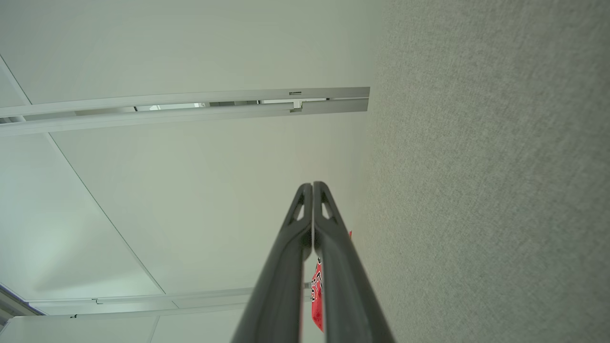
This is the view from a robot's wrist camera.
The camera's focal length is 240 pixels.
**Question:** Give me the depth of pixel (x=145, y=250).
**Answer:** around 0.994 m

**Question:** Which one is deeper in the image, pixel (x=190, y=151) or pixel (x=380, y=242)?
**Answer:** pixel (x=190, y=151)

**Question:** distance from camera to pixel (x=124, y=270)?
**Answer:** around 1.058 m

